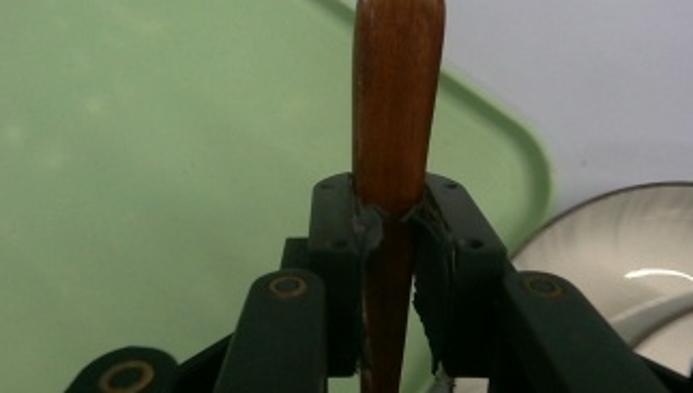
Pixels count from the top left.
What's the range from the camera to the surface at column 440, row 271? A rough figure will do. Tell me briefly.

About 8 centimetres from the camera.

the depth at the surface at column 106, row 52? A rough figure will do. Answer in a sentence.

It's roughly 23 centimetres from the lens.

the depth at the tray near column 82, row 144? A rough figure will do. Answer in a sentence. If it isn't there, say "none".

I'd estimate 22 centimetres.

